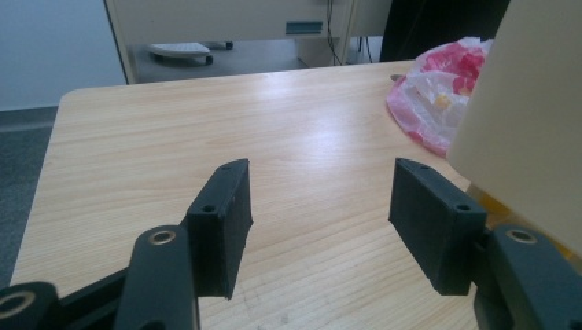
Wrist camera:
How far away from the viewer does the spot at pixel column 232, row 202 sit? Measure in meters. 0.079 meters
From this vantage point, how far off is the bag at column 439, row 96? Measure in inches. 15.3 inches
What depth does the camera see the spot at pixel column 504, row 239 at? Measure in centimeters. 6.4 centimeters
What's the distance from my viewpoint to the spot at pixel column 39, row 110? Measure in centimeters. 124.0 centimeters
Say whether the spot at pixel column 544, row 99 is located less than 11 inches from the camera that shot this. Yes
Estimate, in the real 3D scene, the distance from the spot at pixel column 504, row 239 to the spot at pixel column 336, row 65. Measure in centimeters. 178.7 centimeters
